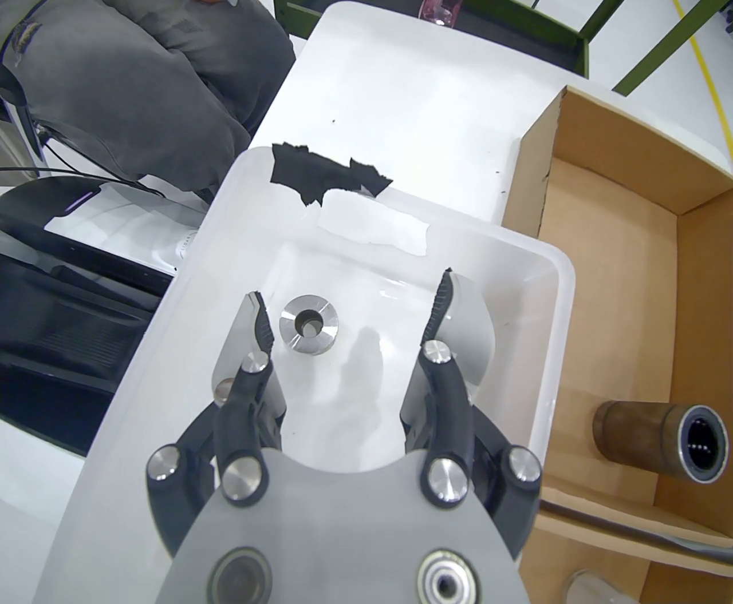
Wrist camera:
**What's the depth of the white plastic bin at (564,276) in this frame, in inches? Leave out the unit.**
5.7

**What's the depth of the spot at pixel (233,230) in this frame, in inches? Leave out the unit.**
6.3

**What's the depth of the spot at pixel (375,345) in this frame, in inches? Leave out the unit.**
8.9

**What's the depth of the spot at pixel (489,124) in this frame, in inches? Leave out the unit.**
11.5

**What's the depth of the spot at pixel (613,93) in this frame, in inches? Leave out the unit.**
12.7

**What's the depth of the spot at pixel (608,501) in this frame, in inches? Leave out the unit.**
6.7

